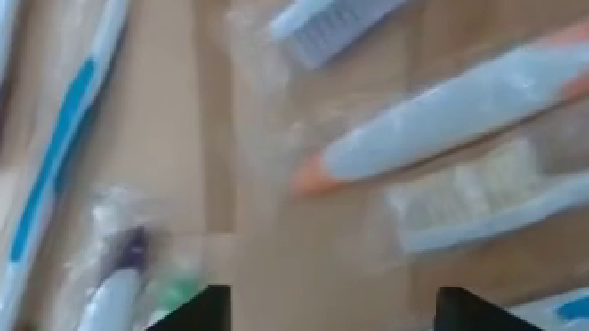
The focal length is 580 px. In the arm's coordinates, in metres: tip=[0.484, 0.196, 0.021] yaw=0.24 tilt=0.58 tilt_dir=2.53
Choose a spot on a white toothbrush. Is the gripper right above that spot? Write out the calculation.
White toothbrush: pixel (490, 196)
Spot straight below the gripper: (368, 298)
Gap right in the picture ≈ 0.026 m
Gap up in the picture ≈ 0.022 m
Picture right, in the arm's axes = (cos(yaw), sin(yaw)) = (cos(0.24), sin(0.24)) = (0.971, 0.238)
Picture up, in the arm's axes = (-sin(yaw), cos(yaw)) = (-0.238, 0.971)
Move = gap right × picture right + gap up × picture up = 0.026 × (0.971, 0.238) + 0.022 × (-0.238, 0.971) = (0.020, 0.028) m
Target = tip + move = (0.484, 0.196) + (0.020, 0.028) = (0.504, 0.224) m
Length of the move = √(0.020² + 0.028²) = 0.034 m
Lined up (within 0.02 m)? 0.034 ≥ 0.02, so no
